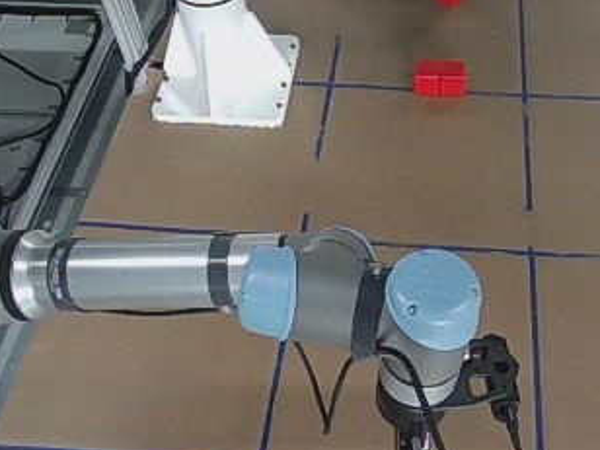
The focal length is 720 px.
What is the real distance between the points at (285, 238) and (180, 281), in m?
0.111
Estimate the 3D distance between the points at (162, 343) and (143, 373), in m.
0.055
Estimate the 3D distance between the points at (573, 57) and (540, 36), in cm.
9.6
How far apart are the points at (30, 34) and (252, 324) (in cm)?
266.3
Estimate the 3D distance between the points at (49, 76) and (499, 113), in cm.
186.2
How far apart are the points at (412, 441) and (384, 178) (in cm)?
70.8
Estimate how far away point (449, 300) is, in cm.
54.8
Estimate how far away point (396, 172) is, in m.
1.345
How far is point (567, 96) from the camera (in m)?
1.463
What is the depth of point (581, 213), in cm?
129.2
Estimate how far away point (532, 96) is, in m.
1.467
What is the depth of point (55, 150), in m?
2.377
